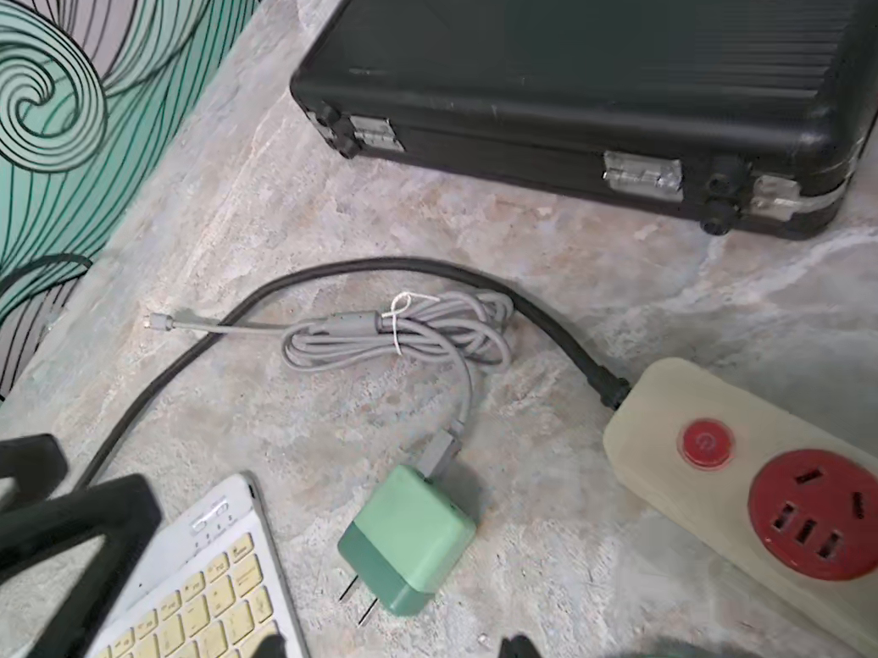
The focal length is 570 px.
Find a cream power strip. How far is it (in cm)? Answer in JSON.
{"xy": [807, 510], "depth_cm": 17.7}
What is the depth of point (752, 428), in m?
0.195
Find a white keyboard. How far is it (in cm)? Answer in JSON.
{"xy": [202, 601], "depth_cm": 29.9}
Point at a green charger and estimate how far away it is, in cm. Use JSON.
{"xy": [406, 538], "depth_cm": 23.4}
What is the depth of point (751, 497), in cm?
18.6
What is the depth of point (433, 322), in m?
0.292
